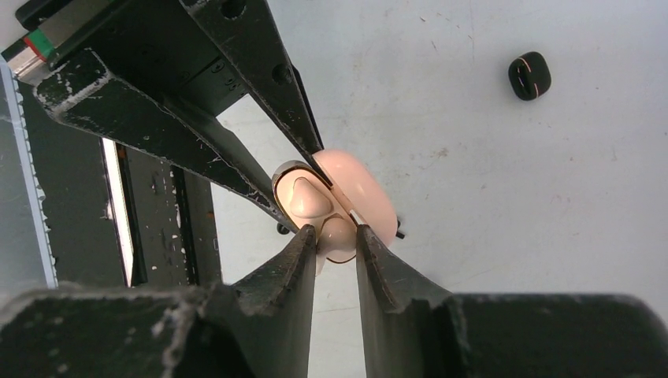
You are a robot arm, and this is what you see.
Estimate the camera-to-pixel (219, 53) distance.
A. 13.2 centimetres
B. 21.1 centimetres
A

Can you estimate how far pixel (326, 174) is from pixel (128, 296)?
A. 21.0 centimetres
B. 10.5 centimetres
B

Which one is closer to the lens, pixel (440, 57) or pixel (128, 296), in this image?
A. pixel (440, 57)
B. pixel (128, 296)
B

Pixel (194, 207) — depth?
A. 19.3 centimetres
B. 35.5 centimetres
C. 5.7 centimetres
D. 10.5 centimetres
B

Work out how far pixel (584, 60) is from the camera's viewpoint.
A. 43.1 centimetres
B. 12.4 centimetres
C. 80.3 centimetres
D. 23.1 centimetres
A

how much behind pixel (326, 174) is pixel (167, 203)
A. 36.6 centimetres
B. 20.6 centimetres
B

